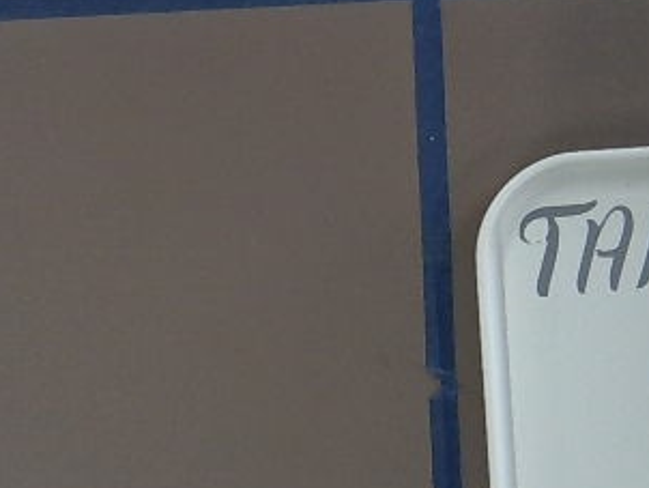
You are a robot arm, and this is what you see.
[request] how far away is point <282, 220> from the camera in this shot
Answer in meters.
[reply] approx. 0.340 m
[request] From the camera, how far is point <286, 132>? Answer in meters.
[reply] approx. 0.339 m
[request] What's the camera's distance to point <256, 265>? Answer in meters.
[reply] approx. 0.341 m
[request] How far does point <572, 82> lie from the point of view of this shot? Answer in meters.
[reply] approx. 0.344 m
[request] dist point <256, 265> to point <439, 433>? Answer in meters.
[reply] approx. 0.085 m
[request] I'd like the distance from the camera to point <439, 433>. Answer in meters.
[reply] approx. 0.347 m
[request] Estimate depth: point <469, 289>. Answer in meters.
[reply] approx. 0.345 m
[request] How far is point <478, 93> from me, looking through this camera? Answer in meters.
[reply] approx. 0.342 m
